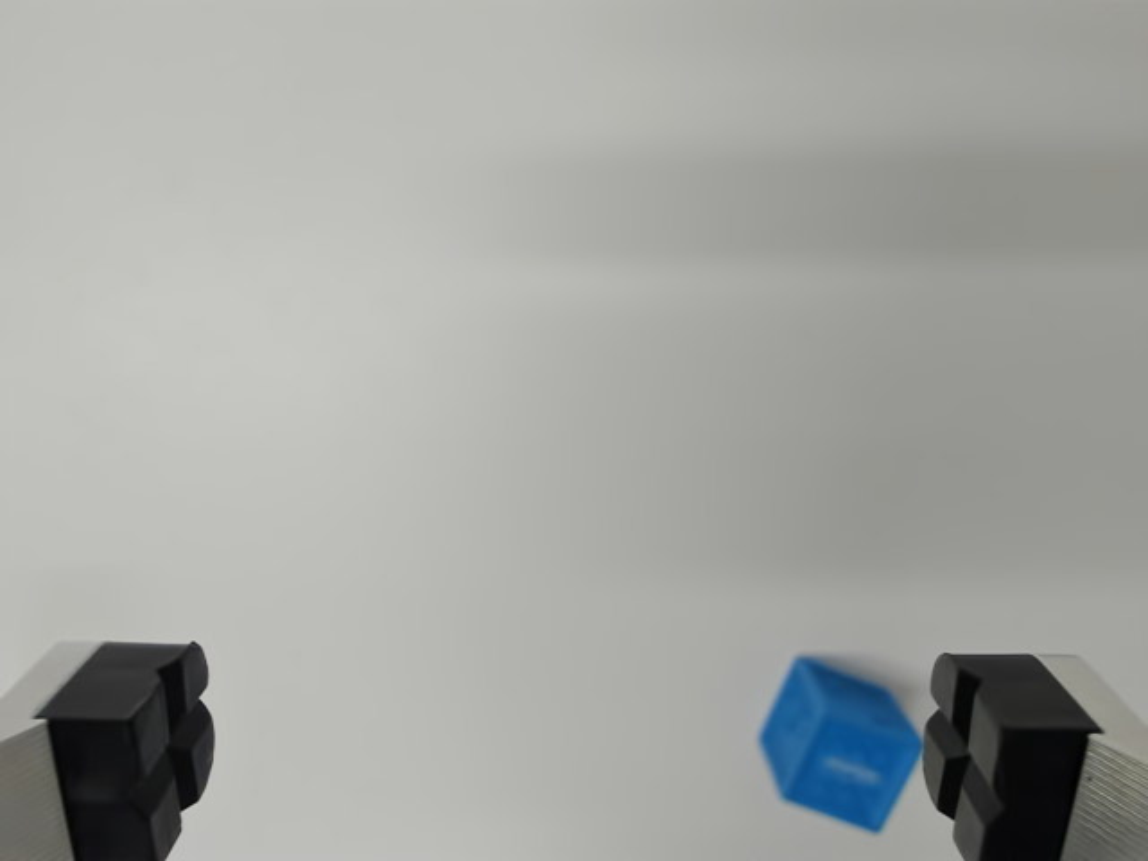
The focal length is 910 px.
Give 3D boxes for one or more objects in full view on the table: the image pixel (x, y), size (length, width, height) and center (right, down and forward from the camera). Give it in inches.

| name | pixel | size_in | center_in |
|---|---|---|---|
| blue cube | [834, 743] | [2.3, 2.3, 2.0] | [5.2, 6.0, 18.1] |

